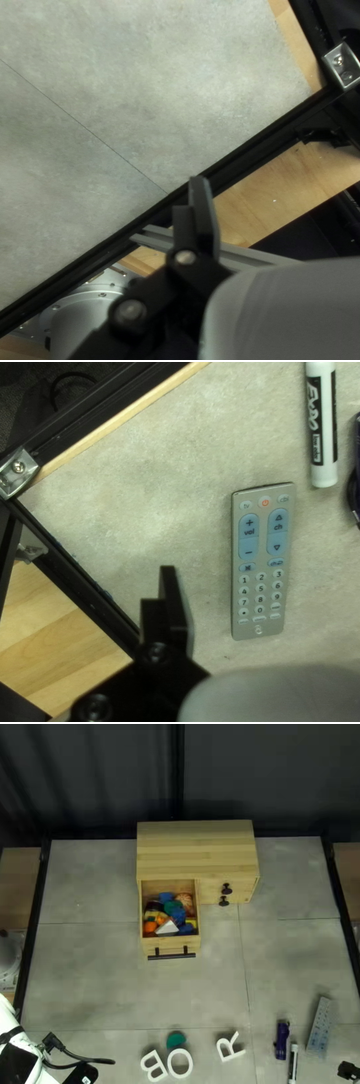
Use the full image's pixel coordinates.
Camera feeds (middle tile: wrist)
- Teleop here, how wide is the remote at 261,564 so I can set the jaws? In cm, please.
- about 4.9 centimetres
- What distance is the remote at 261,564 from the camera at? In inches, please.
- about 13.2 inches
